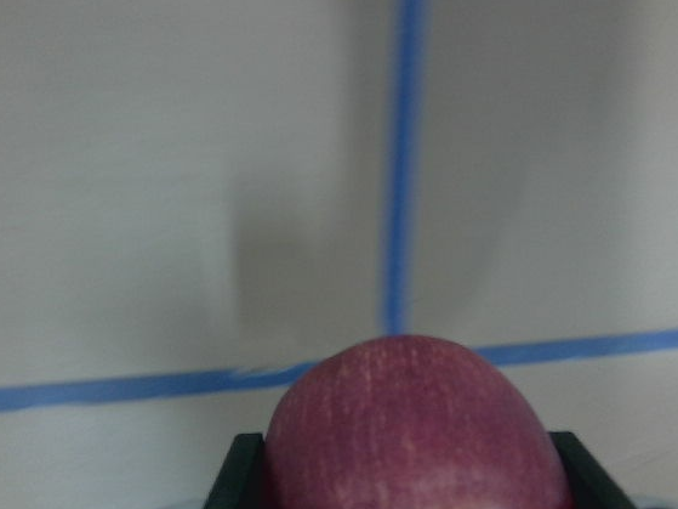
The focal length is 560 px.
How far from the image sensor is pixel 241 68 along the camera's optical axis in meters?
0.209

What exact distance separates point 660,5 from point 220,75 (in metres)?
0.180

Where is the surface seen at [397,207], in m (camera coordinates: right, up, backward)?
(0.024, 0.019, -0.230)

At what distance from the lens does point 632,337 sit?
0.852 feet

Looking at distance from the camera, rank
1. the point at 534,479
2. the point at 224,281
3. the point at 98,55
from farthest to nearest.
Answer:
the point at 224,281, the point at 98,55, the point at 534,479

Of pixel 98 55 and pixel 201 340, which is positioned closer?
pixel 98 55

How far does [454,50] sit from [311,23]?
0.186 feet

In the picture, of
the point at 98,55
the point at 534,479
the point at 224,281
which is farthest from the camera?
the point at 224,281

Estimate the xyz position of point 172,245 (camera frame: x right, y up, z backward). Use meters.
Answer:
(-0.064, 0.003, -0.220)

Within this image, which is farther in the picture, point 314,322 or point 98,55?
point 314,322

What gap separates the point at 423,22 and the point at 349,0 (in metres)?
0.030

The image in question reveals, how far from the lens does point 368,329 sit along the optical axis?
240 millimetres

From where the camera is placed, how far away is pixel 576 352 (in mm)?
257

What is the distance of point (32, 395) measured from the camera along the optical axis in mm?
226

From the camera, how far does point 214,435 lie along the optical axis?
24.1cm

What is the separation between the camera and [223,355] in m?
0.234

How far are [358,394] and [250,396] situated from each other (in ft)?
0.416

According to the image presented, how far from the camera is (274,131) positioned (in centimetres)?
21.6

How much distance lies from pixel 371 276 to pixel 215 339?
0.069 metres

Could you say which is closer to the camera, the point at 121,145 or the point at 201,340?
the point at 121,145

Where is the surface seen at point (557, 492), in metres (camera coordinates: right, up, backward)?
(0.047, -0.051, -0.120)

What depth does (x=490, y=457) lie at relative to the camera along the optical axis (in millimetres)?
114

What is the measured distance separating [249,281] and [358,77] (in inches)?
3.58
